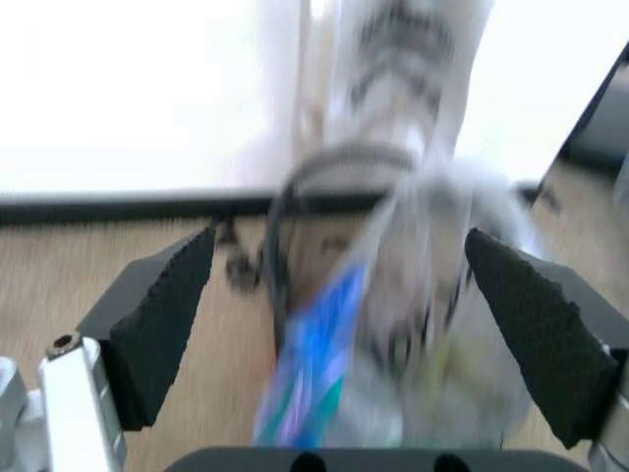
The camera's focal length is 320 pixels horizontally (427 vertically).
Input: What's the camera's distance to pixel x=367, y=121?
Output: The depth is 520 mm.
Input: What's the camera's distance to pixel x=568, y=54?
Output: The depth is 568 mm.
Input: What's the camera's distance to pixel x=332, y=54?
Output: The depth is 376 mm.
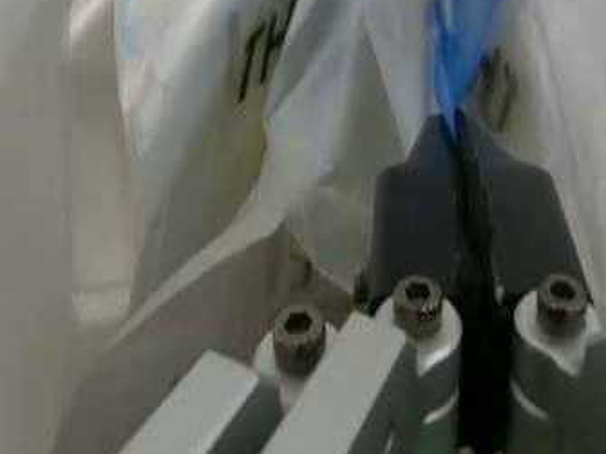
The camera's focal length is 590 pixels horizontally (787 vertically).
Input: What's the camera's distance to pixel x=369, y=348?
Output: The depth is 77 mm.
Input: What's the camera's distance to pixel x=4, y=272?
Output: The depth is 366 mm.
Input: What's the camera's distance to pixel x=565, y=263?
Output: The depth is 91 mm.
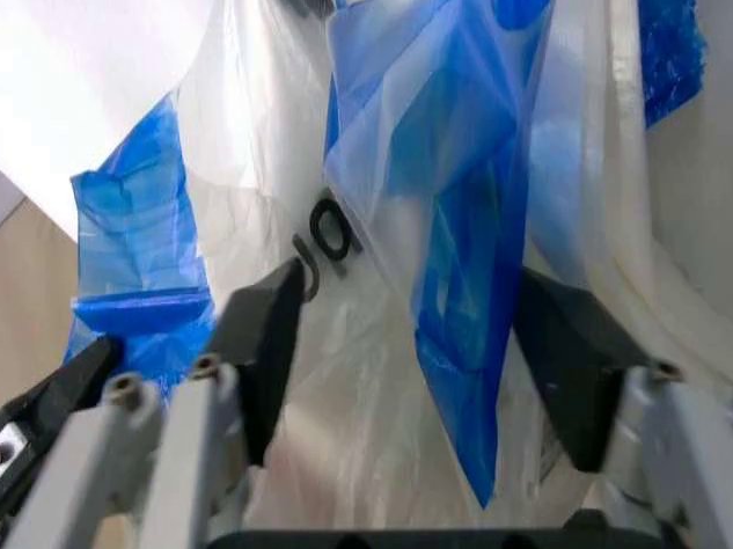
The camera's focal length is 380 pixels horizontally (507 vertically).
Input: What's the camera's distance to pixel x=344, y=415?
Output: The depth is 274 mm.
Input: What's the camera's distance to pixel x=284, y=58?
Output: The depth is 216 mm.
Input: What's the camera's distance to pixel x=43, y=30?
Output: The depth is 395 mm.
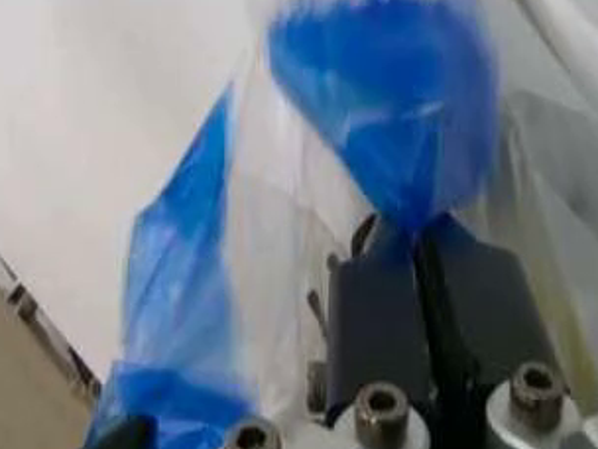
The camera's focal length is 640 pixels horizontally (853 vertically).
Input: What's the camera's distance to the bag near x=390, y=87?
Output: The depth is 123 mm.
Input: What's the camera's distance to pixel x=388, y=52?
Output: The depth is 124 mm.
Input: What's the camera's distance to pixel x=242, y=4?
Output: The depth is 416 mm.
